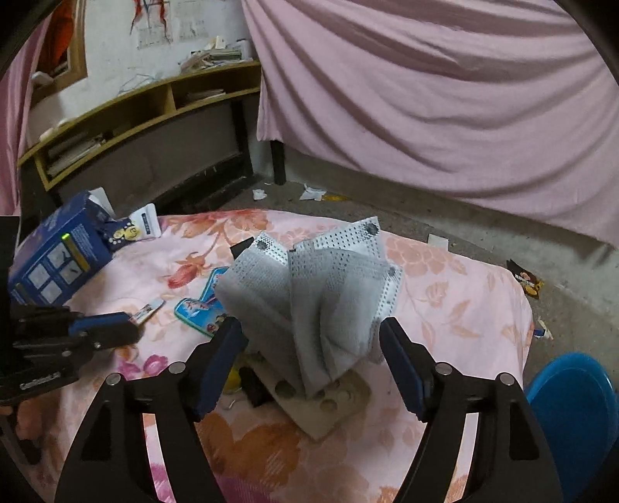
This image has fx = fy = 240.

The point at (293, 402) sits 4.7 inches from the camera.
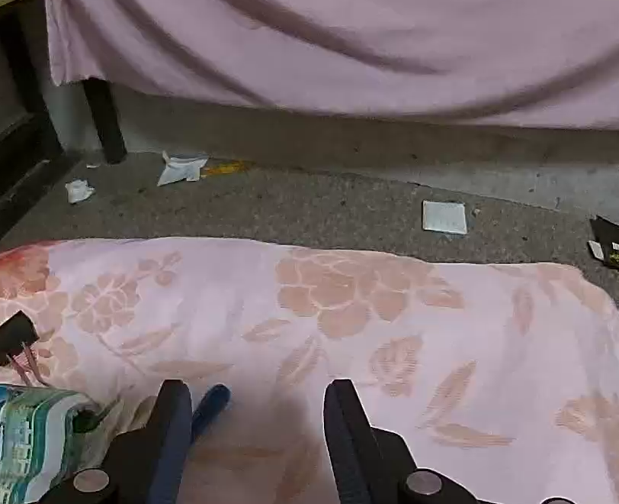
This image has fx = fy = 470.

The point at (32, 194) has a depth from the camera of 45.7 inches.
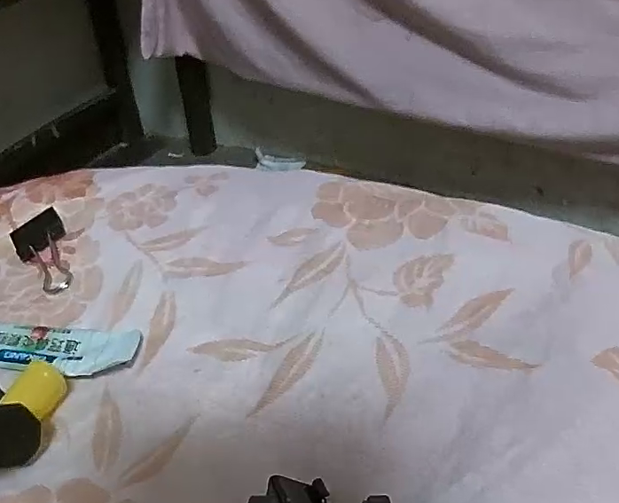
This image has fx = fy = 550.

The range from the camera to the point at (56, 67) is 49.6 inches.
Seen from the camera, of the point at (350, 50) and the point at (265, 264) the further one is the point at (350, 50).
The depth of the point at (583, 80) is 29.2 inches.
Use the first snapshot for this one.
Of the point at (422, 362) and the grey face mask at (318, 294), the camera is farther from the grey face mask at (318, 294).
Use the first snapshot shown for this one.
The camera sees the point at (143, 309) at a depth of 6.4 inches.
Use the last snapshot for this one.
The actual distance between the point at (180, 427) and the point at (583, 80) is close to 32.1 inches.
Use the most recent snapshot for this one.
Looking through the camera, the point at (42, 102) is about 49.4 inches away.
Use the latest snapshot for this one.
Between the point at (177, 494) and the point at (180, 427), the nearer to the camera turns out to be the point at (177, 494).
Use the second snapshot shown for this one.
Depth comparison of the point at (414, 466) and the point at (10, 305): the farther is the point at (10, 305).
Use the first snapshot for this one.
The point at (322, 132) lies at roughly 34.1 inches from the camera.
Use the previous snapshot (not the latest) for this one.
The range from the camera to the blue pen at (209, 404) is 6.3 inches.
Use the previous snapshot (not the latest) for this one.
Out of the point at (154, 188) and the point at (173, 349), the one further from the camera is the point at (154, 188).
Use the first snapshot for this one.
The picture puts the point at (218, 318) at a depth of 5.3 inches.
